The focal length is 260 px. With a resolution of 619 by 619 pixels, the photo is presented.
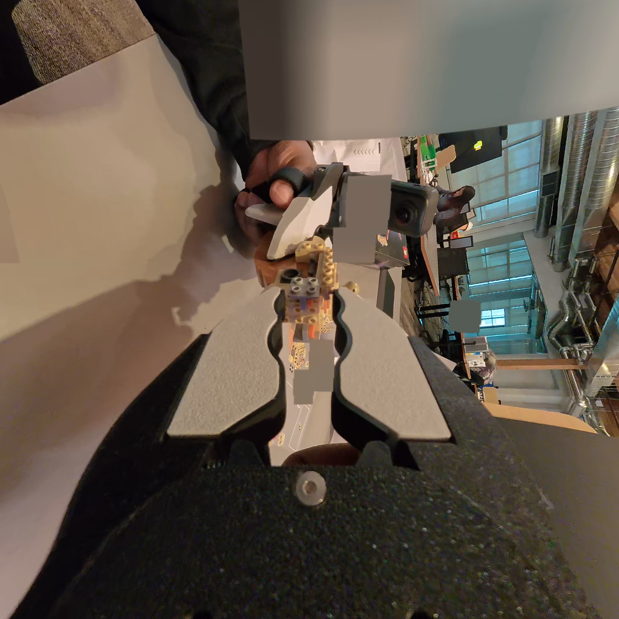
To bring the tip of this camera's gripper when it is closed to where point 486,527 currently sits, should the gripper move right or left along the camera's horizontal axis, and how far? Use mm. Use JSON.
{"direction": "right", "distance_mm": 31}

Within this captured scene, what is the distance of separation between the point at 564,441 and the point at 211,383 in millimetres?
679

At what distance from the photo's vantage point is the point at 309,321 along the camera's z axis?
14.5cm

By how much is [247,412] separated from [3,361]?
164mm

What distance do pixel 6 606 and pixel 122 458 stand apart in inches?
6.83

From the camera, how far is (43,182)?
16.2cm

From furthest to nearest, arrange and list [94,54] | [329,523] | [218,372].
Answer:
1. [94,54]
2. [218,372]
3. [329,523]

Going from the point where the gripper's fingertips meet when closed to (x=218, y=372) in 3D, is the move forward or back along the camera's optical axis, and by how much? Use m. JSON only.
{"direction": "back", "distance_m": 0.066}

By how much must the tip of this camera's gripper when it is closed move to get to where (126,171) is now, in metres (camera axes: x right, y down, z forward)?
(-0.143, -0.098, 0.059)

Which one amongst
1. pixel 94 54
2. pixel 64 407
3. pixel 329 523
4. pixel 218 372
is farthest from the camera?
pixel 94 54

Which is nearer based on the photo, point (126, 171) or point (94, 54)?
point (126, 171)

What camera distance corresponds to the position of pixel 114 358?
0.591 feet

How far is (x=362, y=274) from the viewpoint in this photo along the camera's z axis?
1.964 ft

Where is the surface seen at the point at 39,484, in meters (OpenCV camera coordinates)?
(-0.149, 0.097, 0.143)

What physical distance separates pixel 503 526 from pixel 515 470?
13mm

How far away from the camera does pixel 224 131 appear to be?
282 millimetres

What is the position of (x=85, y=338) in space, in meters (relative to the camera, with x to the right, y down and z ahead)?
(-0.145, 0.019, 0.169)

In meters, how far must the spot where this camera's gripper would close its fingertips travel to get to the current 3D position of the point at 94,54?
1.392

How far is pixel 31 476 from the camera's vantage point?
0.141 m

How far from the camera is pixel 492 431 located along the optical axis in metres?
0.064

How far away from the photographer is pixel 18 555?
0.134 m

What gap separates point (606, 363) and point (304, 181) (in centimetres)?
643.9

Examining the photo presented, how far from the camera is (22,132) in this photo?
0.156m

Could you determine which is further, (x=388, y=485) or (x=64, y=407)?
(x=64, y=407)

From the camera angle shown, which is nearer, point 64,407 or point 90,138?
point 64,407

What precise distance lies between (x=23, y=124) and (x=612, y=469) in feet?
2.756

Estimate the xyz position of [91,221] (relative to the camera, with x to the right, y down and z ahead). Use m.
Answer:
(-0.150, -0.060, 0.179)
